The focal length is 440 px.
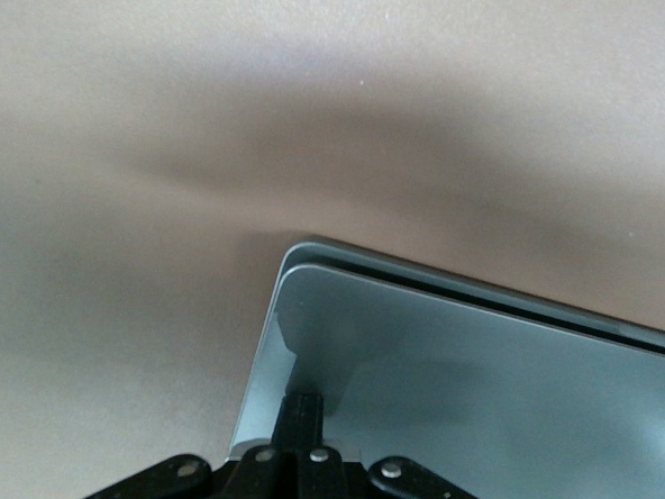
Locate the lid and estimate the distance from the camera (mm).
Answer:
(482, 375), 170 mm

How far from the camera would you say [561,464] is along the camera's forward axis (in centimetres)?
18.6

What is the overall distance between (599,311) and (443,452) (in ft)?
0.29

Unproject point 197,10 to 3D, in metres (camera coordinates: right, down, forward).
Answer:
(-0.037, -0.065, 0.119)

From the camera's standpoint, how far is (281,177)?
14.0cm

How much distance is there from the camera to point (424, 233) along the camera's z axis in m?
0.15

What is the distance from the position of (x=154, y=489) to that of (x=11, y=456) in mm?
147

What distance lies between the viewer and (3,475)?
20.1cm

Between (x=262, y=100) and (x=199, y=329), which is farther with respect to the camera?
(x=199, y=329)

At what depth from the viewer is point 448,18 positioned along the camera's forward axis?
121 millimetres

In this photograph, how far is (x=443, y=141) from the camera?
13.5cm

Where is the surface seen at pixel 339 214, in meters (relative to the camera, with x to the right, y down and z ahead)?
(0.002, -0.012, 0.145)

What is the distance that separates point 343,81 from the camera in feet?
0.42

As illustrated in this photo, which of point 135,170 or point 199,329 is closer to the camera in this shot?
point 135,170

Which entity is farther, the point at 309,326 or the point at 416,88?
the point at 309,326

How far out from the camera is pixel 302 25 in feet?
0.40

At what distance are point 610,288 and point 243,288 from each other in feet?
0.44

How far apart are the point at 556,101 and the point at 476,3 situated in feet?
0.12
